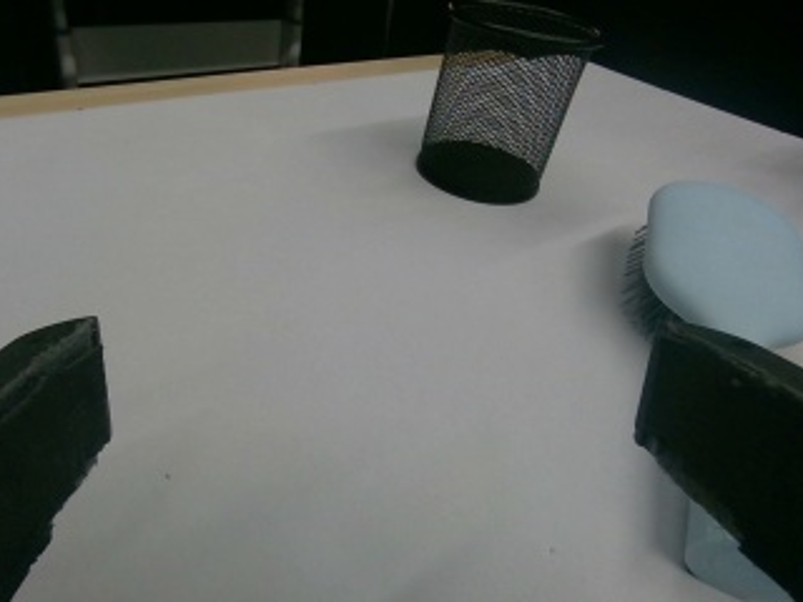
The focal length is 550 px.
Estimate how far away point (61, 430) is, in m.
0.073
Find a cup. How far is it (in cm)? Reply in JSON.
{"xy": [508, 101], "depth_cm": 30.2}
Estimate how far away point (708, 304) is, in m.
0.229
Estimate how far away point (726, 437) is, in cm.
7.4
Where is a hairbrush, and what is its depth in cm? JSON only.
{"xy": [728, 262], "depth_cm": 24.5}
